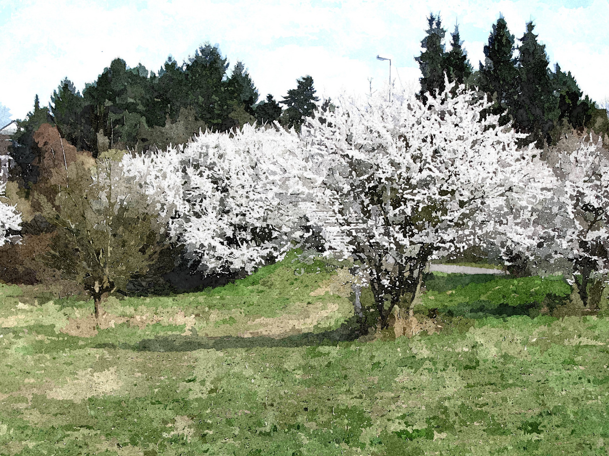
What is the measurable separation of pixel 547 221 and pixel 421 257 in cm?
503

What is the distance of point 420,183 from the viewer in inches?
686

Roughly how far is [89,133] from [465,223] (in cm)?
5236

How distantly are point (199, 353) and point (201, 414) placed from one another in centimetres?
565

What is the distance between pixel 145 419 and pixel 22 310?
17476mm

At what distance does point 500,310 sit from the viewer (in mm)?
23039

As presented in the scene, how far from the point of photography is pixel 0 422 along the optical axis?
40.9ft

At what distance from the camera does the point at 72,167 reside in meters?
23.7

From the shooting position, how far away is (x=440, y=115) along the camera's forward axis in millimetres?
19635

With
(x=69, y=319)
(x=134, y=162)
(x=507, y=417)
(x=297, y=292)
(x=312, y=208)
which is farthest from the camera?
(x=134, y=162)

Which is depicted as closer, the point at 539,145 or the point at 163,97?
the point at 539,145

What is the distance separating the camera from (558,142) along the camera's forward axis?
41132mm

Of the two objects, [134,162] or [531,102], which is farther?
[531,102]

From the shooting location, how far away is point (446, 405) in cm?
1210

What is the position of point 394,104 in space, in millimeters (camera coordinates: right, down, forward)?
(2217, -3040, 17800)

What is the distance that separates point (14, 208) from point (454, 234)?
3090 centimetres

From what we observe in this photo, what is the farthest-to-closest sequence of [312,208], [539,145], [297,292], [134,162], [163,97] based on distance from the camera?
[163,97] > [539,145] > [134,162] > [297,292] > [312,208]

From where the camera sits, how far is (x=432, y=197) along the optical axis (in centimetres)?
1711

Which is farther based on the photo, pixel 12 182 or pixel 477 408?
pixel 12 182

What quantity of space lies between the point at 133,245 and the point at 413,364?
11912 mm

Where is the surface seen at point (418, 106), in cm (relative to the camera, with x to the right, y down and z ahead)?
(282, -301, 1786)

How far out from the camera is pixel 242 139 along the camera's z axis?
1451 inches

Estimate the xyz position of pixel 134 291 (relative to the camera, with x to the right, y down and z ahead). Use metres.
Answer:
(-8.49, 3.18, 36.27)
